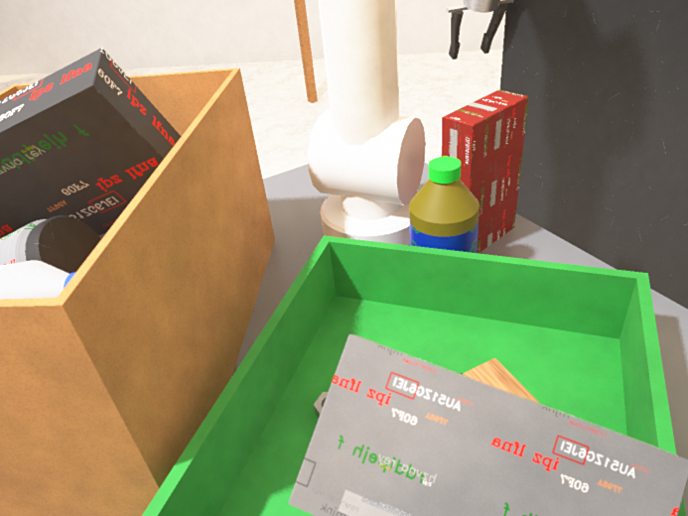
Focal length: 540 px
the spot at column 57, row 473 observed depth ... 35.8 centimeters
the box @ column 489, row 157 distance from lens ... 56.6 centimeters
the spot at column 155, row 452 depth estimate ... 35.6 centimeters
d(the box @ column 489, row 157, the spot at column 446, row 146) ... 4.8 centimeters
the spot at column 446, row 146 or the spot at column 157, row 375 in front ... the spot at column 157, row 375
the spot at column 222, row 150 / the spot at column 195, row 385 distance ... 21.8 centimeters
